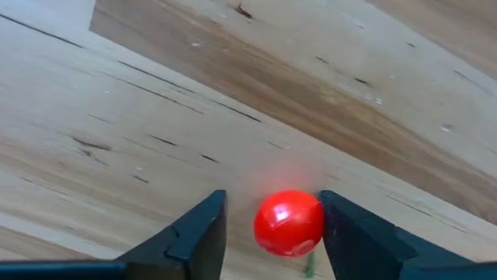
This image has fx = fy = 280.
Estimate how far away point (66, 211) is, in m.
0.103
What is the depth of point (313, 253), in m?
0.111
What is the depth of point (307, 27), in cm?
7.9
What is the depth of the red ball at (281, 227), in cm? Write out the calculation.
Actual size ≈ 2.4 cm
Edges: (254, 220), (321, 238)
Size in pixels = sqrt((321 - 254)^2 + (238 - 220)^2) = 69 px
Distance = focal length * actual size / size in pixels = 280 * 2.4 / 69 = 9.7 cm
